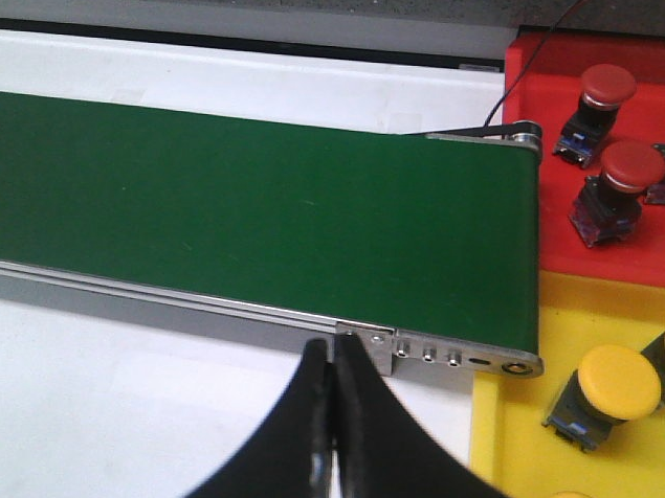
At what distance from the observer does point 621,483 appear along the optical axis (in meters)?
0.302

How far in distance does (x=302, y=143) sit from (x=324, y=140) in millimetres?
16

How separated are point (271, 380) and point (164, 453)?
0.260 feet

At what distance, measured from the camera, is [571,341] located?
35.0 cm

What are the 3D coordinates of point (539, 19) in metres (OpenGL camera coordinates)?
(0.177, 0.196, -0.440)

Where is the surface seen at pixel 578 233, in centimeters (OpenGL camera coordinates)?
(18.5, 1.2, -39.3)

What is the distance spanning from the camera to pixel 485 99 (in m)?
0.482

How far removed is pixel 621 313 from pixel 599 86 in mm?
161

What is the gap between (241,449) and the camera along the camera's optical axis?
0.240ft

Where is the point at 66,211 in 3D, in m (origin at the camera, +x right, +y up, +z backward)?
(-0.180, 0.025, -0.350)

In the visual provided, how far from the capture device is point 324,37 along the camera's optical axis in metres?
0.520

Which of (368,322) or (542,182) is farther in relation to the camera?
(542,182)

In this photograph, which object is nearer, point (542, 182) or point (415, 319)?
point (415, 319)

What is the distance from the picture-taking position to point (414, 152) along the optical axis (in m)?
0.359

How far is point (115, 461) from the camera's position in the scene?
1.085ft

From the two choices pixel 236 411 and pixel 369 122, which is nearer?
pixel 236 411

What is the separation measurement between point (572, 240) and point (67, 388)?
37.8cm

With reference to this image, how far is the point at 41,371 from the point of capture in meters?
0.366

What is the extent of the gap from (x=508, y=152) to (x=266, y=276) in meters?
0.185

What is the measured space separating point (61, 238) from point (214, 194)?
102 millimetres

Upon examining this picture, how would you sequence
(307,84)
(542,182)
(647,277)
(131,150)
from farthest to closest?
1. (307,84)
2. (542,182)
3. (131,150)
4. (647,277)

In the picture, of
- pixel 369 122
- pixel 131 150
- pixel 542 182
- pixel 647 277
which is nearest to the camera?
pixel 647 277

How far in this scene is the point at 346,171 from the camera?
0.354m
